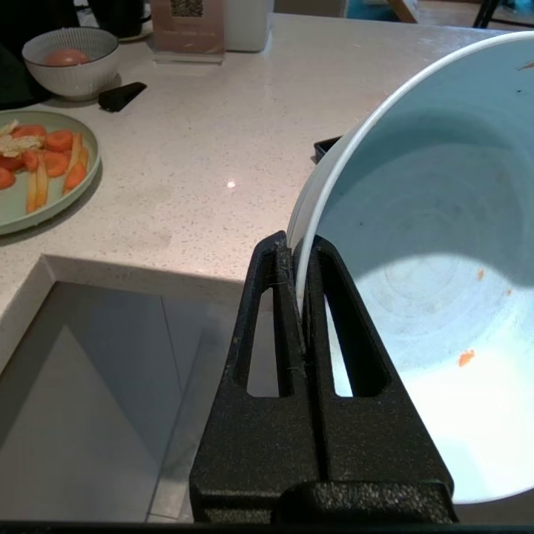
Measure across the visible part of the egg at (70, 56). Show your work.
Actual span: about 4.7 cm
Opposite edges: (47, 56), (87, 56)
Span in the image = 87 - 47 = 40 px
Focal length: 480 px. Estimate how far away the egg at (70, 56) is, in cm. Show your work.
Depth = focal length * actual span / span in the image = 480 * 4.7 / 40 = 56.4 cm
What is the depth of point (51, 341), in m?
0.486
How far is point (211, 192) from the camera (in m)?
0.478
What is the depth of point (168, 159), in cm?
51.5
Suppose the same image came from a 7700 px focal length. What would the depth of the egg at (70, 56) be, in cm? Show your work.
Depth = focal length * actual span / span in the image = 7700 * 4.7 / 40 = 904.8 cm
